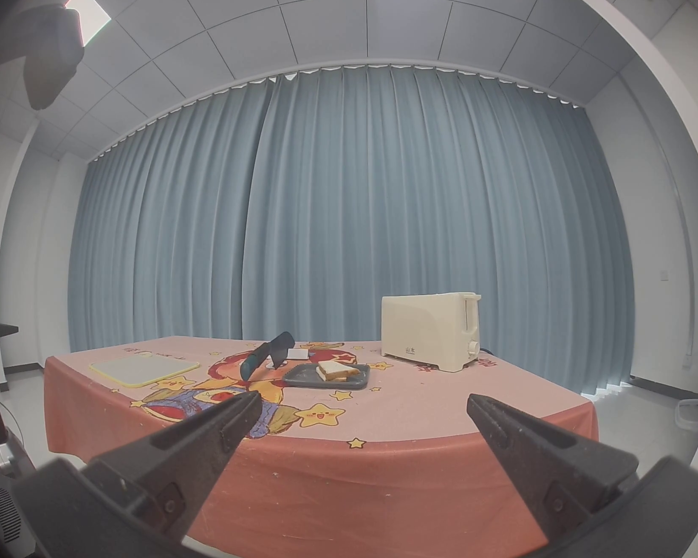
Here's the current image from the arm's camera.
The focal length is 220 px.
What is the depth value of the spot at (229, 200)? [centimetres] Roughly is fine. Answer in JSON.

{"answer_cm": 143}

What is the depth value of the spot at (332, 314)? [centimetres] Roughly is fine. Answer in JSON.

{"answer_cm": 129}

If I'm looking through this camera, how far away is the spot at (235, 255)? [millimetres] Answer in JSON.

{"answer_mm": 1366}

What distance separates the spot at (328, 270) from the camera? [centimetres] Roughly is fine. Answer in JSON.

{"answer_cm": 131}

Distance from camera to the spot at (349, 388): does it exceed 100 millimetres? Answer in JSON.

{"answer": true}

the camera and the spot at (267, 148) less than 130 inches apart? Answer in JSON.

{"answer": true}

